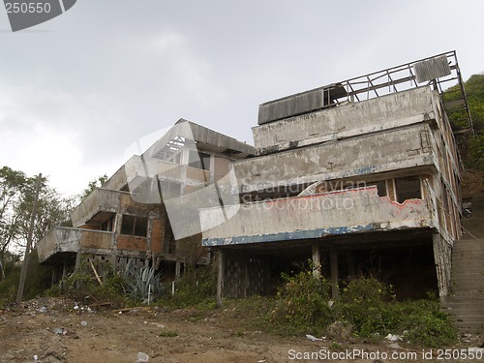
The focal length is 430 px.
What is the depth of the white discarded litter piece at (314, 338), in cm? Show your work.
Opposite edges: (305, 335), (322, 341)
Physical span ≈ 43.6 cm
Span in the image = √((322 - 305)² + (341 - 335)²) = 18 px
Depth = focal length × physical span / span in the image = 430 × 43.6 / 18 = 1041.6 cm
